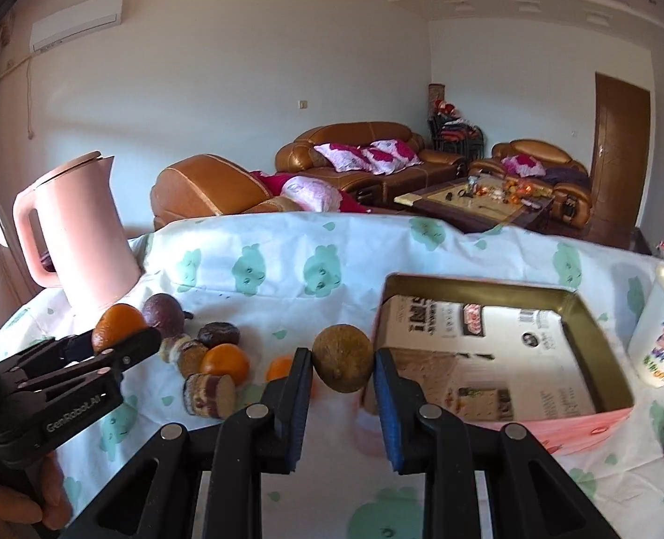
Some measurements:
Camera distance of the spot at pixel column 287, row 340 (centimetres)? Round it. Approximately 25 centimetres
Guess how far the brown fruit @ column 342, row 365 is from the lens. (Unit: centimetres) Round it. Approximately 11 centimetres
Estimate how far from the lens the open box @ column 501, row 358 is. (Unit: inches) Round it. Approximately 8 inches
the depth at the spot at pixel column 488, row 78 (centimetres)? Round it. Approximately 304 centimetres
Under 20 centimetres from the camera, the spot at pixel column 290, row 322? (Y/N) N
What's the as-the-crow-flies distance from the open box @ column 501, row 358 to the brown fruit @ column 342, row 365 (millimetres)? Approximately 179 millimetres
